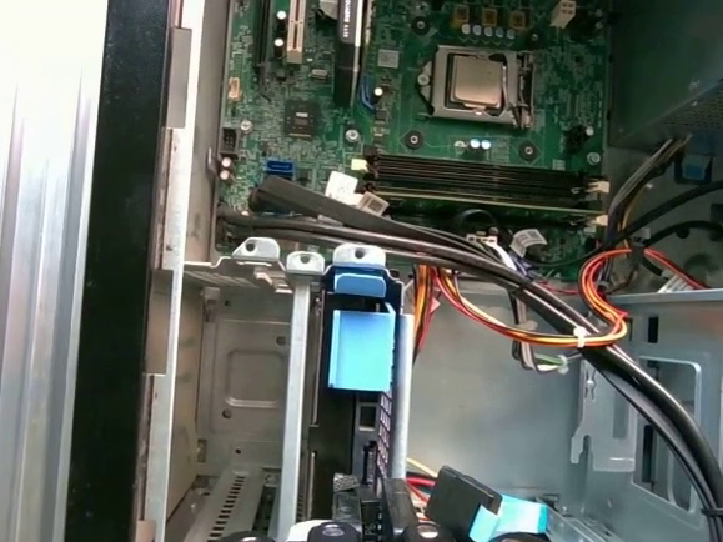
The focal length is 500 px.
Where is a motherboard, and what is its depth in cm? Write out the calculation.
Pixel: (461, 104)
Edge pixels: (223, 110), (605, 129)
Size in the image = √((605 - 223)² + (129 - 110)²) = 382 px
Real size ≈ 24.6 cm
Depth = focal length · real size / size in the image = 500 · 24.6 / 382 = 32.2 cm
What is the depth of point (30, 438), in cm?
30.7
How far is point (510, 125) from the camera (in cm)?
31.1
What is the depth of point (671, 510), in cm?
24.3
